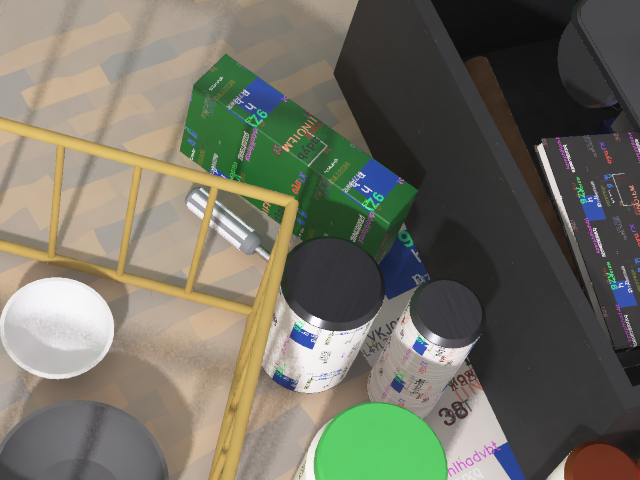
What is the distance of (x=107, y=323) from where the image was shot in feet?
3.382

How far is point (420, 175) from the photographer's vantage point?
1106 millimetres

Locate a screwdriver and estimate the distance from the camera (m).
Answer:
[227,224], 1.099 m

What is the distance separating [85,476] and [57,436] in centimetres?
3.4

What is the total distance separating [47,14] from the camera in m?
1.189

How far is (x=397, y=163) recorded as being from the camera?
1.140 meters

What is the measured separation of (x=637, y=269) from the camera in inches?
39.33

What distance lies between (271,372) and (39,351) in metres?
0.167

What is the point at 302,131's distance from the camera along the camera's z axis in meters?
1.067

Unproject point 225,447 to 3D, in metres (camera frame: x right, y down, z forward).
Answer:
(-0.062, 0.137, 0.949)

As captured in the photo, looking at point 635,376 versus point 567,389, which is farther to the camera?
point 635,376

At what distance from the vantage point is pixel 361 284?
988 millimetres

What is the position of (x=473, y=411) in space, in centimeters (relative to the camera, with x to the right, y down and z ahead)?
(11.5, 12.9, 108.1)

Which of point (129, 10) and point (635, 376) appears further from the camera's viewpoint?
point (129, 10)

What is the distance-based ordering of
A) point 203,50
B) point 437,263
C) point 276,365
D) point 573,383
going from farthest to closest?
1. point 203,50
2. point 437,263
3. point 276,365
4. point 573,383

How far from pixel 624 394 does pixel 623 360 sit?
0.626ft

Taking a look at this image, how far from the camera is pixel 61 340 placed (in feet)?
3.406

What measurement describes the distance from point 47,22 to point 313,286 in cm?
36.7

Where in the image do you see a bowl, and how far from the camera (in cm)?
[56,328], 104.2 cm
